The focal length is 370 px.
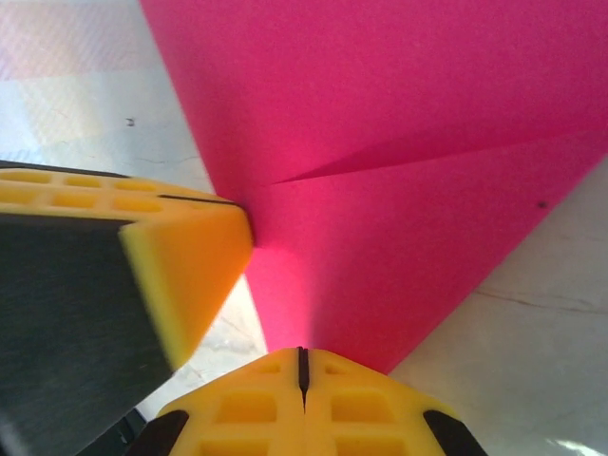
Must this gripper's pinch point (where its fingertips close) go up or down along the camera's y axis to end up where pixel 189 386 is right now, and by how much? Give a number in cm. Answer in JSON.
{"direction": "down", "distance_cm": 5.1}

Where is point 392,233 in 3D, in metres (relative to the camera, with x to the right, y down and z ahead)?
(0.018, 0.001, 0.070)

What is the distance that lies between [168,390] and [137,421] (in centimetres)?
13.9

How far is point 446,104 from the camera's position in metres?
0.057

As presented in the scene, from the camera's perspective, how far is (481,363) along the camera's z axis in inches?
2.75

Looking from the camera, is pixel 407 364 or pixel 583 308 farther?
pixel 407 364

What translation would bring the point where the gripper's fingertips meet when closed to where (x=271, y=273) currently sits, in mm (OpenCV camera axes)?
(-9, -23, 11)

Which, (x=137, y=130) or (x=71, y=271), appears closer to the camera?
(x=71, y=271)

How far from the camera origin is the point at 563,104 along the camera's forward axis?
47 millimetres

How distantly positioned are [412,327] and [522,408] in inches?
0.92

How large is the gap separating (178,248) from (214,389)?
2.8 cm

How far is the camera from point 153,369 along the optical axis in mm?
78

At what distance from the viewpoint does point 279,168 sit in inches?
3.42

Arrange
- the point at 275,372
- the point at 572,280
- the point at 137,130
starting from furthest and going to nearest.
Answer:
the point at 137,130 > the point at 275,372 > the point at 572,280

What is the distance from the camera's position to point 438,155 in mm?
60

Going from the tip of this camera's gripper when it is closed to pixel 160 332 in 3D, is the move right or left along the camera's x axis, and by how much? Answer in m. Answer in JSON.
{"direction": "left", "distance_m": 0.030}

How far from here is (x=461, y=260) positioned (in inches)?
2.50

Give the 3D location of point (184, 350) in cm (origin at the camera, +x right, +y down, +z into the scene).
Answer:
(-2.5, 2.6, 8.1)

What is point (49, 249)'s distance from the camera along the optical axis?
6.2 centimetres

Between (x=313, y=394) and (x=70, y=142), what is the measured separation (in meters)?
0.184

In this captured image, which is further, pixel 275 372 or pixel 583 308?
pixel 275 372

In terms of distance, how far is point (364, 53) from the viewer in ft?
0.206

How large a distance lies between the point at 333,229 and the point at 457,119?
33 millimetres

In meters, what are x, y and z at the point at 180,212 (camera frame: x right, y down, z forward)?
(-0.026, -0.004, 0.082)

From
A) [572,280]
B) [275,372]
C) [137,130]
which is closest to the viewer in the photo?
[572,280]

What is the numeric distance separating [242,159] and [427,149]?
50 millimetres

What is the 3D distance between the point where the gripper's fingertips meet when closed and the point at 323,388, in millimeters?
23
